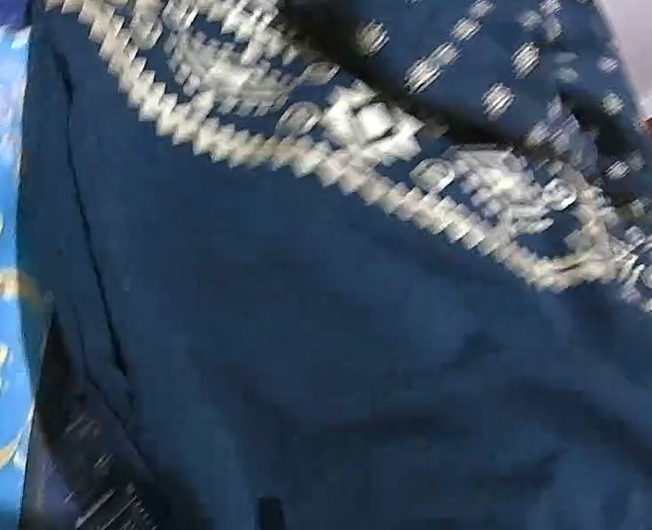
Is there a large navy garment in view? Yes or no? Answer: yes
At what distance from the camera does pixel (596, 134) appear? Answer: 283 millimeters
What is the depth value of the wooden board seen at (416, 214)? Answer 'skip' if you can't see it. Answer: skip
